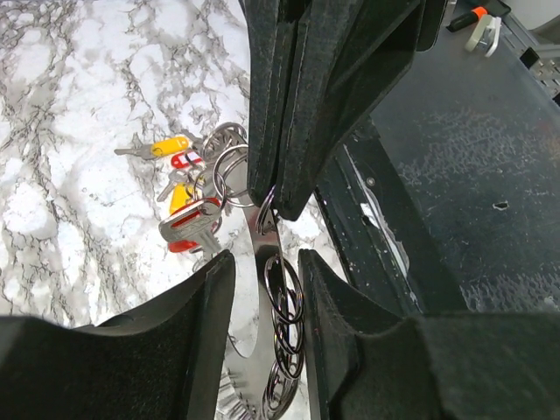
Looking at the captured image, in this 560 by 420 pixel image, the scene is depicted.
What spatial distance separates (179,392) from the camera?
70mm

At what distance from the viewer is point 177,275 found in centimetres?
37.4

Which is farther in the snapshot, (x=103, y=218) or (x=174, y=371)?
(x=103, y=218)

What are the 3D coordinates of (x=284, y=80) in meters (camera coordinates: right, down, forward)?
(0.000, -0.035, 0.089)

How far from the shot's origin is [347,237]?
1.408 feet

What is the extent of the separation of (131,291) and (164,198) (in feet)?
0.38

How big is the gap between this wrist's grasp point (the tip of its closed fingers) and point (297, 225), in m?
0.28

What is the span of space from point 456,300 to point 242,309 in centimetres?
25.6

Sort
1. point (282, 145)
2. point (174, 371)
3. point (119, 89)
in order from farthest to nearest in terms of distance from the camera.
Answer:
1. point (119, 89)
2. point (282, 145)
3. point (174, 371)

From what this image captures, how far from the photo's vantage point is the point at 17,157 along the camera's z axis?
16.11 inches

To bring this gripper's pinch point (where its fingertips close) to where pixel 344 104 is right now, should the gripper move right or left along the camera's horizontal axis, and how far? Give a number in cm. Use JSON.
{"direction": "right", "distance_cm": 2.7}

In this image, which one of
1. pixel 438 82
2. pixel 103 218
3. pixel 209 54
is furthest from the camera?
pixel 438 82

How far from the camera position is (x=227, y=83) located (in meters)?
0.52

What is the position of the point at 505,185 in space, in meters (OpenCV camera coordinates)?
(0.333, -0.043, 0.510)

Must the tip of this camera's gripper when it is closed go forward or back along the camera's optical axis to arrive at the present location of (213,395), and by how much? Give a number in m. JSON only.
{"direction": "back", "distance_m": 0.045}

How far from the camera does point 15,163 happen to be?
0.41m

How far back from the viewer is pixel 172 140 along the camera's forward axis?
453mm

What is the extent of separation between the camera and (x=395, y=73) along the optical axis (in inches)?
4.77

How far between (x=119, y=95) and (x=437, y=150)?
472 millimetres

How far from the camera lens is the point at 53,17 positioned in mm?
528

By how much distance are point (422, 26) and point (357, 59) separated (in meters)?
0.04

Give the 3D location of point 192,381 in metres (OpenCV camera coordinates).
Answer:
(-0.021, 0.039, 0.080)

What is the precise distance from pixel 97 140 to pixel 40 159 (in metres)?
0.07

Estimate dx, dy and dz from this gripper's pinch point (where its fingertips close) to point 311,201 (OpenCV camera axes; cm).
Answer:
(4.4, -3.5, 29.5)

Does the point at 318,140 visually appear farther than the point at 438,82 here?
No

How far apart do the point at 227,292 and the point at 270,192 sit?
4.7 cm

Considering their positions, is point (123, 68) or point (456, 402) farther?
point (123, 68)
